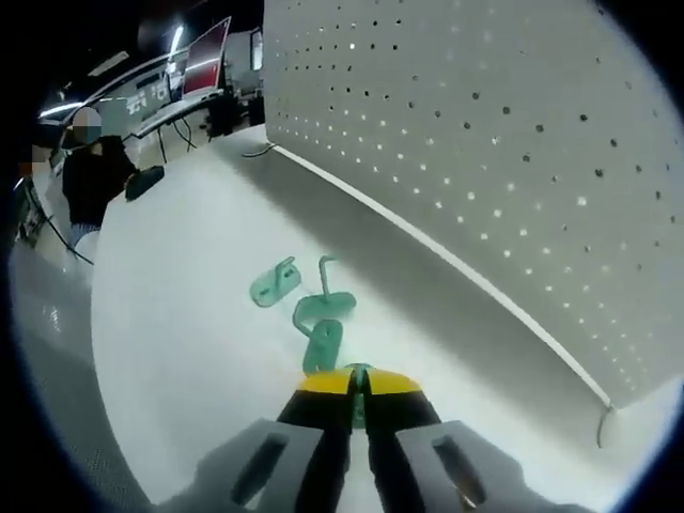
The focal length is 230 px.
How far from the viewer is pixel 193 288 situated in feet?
0.560

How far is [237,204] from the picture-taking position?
0.819ft

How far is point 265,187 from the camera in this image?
0.905 feet

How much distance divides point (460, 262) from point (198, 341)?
0.249 m

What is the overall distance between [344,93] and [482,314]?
0.258 metres

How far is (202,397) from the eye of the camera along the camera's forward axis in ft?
0.375

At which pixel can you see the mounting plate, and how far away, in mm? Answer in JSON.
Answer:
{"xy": [502, 138], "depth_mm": 116}

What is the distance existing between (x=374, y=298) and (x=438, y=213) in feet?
0.323

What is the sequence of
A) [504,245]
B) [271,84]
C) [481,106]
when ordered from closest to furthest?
[481,106] < [504,245] < [271,84]

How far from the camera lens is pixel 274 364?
141 mm

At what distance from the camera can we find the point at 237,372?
13.3 centimetres

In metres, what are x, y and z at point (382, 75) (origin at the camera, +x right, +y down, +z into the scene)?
(0.023, -0.166, 0.149)

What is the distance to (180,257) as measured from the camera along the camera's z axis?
0.191 meters

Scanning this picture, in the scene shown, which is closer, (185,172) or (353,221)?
(353,221)

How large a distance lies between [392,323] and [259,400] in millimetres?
116

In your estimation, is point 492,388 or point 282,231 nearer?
point 492,388

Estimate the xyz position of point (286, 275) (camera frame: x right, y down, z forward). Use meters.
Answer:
(-0.058, 0.011, 0.186)

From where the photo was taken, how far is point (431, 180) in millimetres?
183
